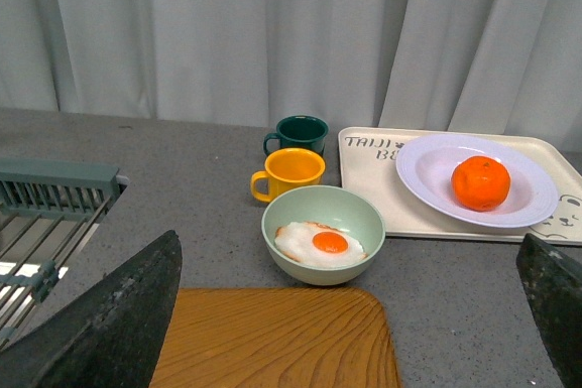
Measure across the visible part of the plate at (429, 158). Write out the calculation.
Real span ≈ 22.7 cm
Edges: (396, 157), (556, 203)
Apparent span = sqrt((556 - 396)^2 + (203 - 157)^2) = 166 px
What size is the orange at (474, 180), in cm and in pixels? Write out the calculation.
Real span ≈ 7.3 cm
Edges: (454, 170), (505, 196)
Apparent span = sqrt((505 - 454)^2 + (196 - 170)^2) = 57 px
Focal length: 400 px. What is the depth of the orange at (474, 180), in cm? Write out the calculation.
Depth = focal length * real span / apparent span = 400 * 7.3 / 57 = 51.2 cm
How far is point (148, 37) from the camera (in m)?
0.660
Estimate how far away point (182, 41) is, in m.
0.649
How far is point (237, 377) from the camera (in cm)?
33.1
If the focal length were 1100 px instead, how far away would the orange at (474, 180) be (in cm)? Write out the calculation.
Depth = focal length * real span / apparent span = 1100 * 7.3 / 57 = 140.9 cm
